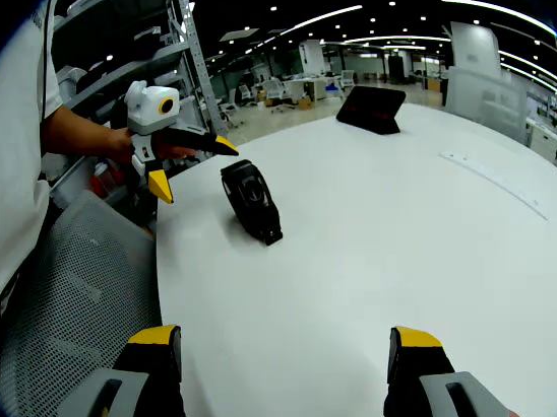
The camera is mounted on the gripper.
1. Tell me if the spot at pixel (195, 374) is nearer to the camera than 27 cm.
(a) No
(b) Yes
(b)
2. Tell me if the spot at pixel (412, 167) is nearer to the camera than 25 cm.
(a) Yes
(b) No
(b)
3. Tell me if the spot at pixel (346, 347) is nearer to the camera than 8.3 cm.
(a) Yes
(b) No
(b)
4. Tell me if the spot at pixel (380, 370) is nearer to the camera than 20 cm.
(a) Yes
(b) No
(a)
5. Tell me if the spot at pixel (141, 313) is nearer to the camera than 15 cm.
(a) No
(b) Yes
(a)
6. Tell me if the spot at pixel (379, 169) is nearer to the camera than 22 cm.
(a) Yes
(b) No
(b)
